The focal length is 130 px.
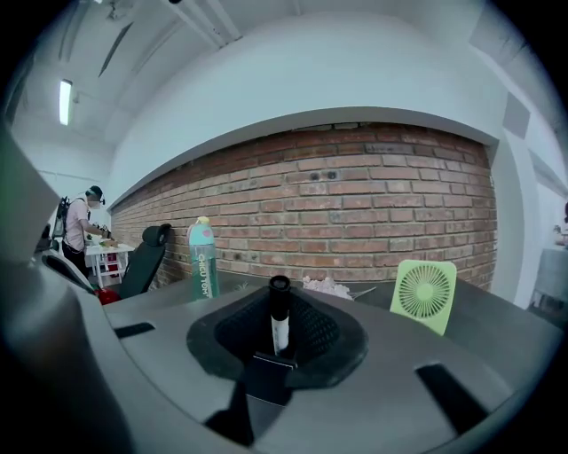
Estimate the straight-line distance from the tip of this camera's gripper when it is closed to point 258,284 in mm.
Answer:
474

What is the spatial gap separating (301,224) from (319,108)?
0.465 metres

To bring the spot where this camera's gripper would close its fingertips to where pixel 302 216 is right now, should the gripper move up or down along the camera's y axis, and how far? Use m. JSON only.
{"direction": "up", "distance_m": 0.081}

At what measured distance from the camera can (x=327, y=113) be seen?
0.421 m

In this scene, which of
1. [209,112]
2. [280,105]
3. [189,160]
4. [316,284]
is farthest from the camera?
[189,160]

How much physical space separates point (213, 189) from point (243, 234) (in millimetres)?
328

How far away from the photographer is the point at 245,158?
25.32 inches

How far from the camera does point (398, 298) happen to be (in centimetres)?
21.4

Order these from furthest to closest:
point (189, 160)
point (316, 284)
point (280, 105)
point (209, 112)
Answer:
point (189, 160) > point (209, 112) > point (280, 105) > point (316, 284)

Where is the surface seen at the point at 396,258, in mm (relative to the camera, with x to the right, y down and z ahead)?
(456, 141, 436)

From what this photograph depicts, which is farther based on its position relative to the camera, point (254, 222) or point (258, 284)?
point (254, 222)

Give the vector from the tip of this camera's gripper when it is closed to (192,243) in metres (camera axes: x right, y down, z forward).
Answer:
(-0.258, 0.005, 0.240)

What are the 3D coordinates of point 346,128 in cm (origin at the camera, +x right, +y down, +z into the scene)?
(28.7, -43.1, 49.6)

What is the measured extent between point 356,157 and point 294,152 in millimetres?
272

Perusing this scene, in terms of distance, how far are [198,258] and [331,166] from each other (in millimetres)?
589

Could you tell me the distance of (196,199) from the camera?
746mm

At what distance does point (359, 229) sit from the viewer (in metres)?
0.485

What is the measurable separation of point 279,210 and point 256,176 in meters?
0.207

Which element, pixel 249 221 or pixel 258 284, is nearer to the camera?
pixel 258 284

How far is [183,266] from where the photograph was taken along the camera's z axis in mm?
787

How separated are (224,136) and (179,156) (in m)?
0.360

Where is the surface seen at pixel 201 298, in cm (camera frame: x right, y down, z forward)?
(-24.4, 22.7, 33.9)

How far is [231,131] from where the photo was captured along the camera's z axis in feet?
1.697

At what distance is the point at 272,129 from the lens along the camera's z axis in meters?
0.526

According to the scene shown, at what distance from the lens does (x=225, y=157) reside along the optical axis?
2.239 ft

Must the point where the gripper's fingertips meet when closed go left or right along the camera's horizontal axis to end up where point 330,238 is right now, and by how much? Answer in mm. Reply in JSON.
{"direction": "right", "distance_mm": 199}

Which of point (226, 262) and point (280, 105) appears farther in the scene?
point (226, 262)
